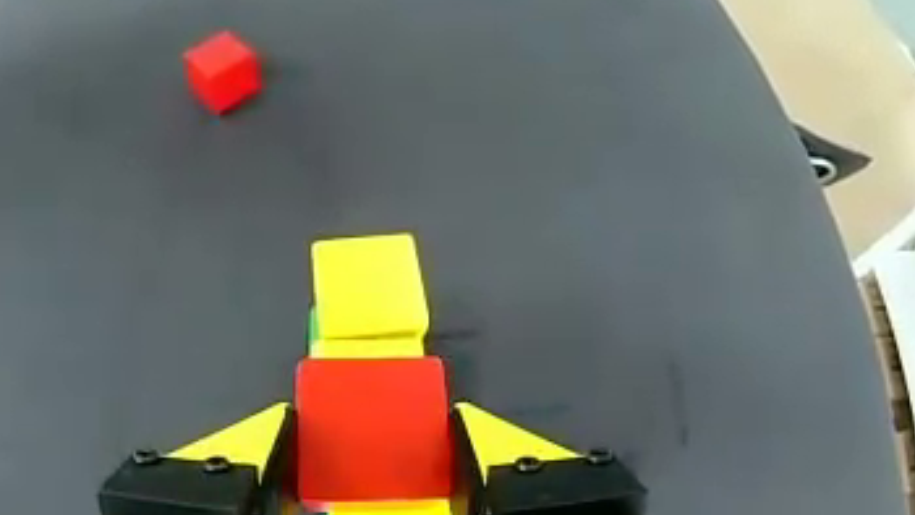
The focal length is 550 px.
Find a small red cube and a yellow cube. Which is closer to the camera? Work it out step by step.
Small red cube: at (223, 66), depth ≈ 28.2 cm
Yellow cube: at (367, 281), depth ≈ 15.4 cm
Comparison: 15.4 < 28.2
Answer: yellow cube
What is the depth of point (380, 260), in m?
0.158
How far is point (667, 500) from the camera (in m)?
0.203
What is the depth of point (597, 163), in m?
0.305
